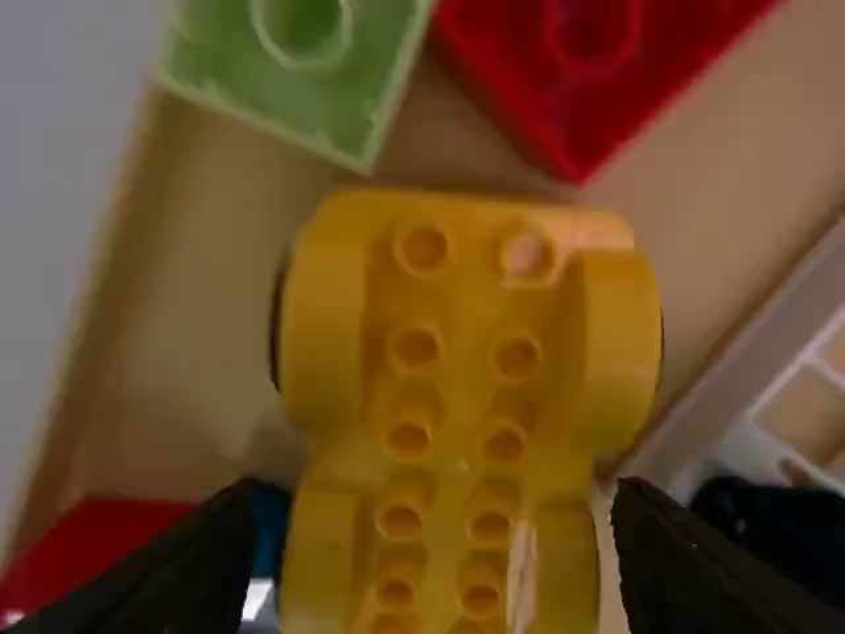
Would you say the end effector should go up or down, in its camera view, to point directly at the pale green block @ column 297, row 79? Use a full sentence.
Answer: Aiming the end effector at the pale green block @ column 297, row 79 requires, in the camera image, a move up.
In gripper-forward terms, how far away is the pale green block @ column 297, row 79 from the tips? Use inches. Use a full sentence.
Answer: In the pointing direction, the distance still to close between the jaws and the pale green block @ column 297, row 79 is 0.4 inches.
How far should you strafe to line up with the pale green block @ column 297, row 79? Use inches. Use a full sentence.
Answer: Laterally, the pale green block @ column 297, row 79 lies away from the gripper tips by 0.8 inches left.
